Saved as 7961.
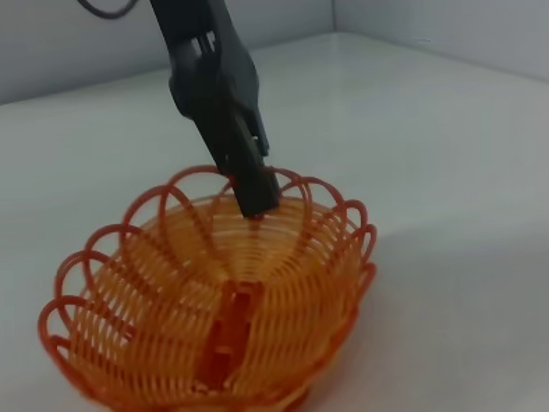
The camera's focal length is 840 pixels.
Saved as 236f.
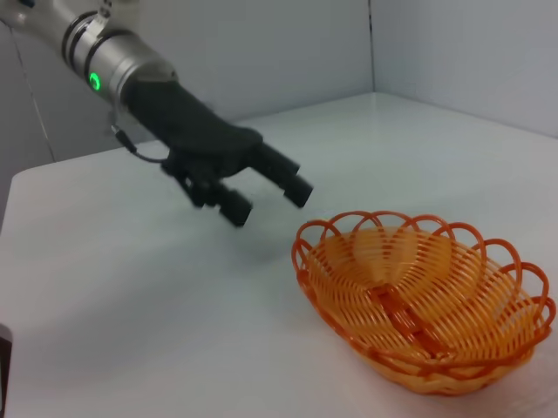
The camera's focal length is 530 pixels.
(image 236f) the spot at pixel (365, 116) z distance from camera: 79.7 cm
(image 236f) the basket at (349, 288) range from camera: 35.6 cm
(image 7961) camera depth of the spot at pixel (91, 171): 61.2 cm
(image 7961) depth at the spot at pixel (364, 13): 90.7 cm
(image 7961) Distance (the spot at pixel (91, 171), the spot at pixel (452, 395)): 36.4 cm
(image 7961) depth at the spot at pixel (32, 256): 48.3 cm
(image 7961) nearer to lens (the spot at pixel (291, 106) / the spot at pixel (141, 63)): The spot at pixel (291, 106)
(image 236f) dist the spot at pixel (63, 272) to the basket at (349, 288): 25.5 cm
